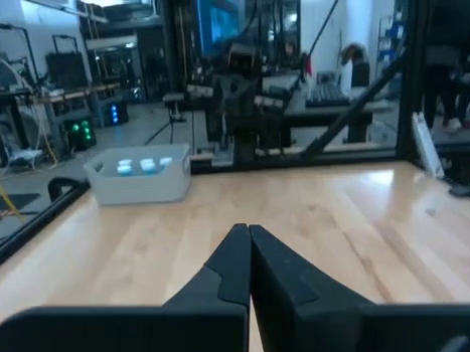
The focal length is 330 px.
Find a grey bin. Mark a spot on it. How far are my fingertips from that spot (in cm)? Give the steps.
Where the fingertips would meet: pixel (250, 241), depth: about 11.0 cm
Grey bin: pixel (160, 187), depth: about 61.2 cm
Forward = object depth - fingertip depth = 61.2 - 11.0 = 50.2 cm
Right of the fingertips: about -12.2 cm
Down from the fingertips: about -1.3 cm
Straight-line distance = sqrt(forward^2 + right^2 + down^2) = sqrt(50.2^2 + (-12.2)^2 + (-1.3)^2) = 51.7 cm
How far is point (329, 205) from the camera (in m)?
0.548
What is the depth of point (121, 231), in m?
0.526
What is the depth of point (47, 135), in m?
4.193
